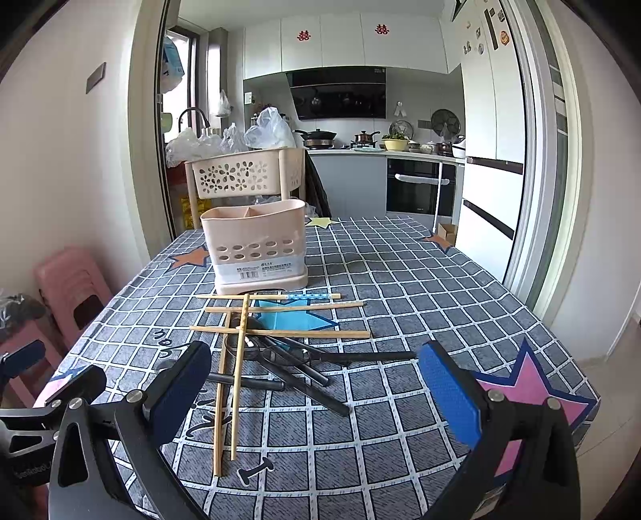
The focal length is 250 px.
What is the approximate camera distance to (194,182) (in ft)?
2.481

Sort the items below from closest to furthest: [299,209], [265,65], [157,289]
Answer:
[299,209]
[157,289]
[265,65]

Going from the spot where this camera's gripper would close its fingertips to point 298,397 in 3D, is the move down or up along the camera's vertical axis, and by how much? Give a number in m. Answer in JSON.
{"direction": "down", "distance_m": 0.082}

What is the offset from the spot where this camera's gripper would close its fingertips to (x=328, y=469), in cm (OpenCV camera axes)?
(1.0, 11.5, 1.6)

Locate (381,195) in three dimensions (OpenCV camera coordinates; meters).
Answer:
(0.546, -0.635, 1.875)

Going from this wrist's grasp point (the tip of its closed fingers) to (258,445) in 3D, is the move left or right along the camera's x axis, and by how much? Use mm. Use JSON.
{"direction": "left", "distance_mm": 47}

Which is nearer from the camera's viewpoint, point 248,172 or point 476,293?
point 476,293

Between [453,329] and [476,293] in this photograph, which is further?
[476,293]

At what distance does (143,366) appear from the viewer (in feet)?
0.776

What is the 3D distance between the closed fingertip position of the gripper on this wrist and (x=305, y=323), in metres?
0.188

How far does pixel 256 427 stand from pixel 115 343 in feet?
0.846

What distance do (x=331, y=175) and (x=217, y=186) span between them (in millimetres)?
1326

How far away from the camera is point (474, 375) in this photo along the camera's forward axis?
0.209 metres

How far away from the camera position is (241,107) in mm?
1854

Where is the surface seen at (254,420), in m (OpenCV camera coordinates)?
(-0.053, 0.133, 0.189)

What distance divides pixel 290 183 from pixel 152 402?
751 mm

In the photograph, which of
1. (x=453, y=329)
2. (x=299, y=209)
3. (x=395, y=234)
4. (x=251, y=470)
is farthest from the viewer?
(x=395, y=234)

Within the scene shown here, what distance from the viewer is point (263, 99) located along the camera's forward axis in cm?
204.6

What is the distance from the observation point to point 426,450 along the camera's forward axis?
149mm

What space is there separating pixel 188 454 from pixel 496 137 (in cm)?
139.3

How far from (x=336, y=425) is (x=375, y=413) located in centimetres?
3.7

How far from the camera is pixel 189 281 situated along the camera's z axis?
1.401 feet

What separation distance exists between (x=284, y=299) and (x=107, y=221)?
89.8 cm

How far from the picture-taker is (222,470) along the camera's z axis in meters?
0.141

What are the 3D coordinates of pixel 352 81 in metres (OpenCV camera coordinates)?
(0.345, -1.696, 1.668)

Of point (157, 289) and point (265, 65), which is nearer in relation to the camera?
point (157, 289)

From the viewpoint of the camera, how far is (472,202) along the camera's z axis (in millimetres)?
1178
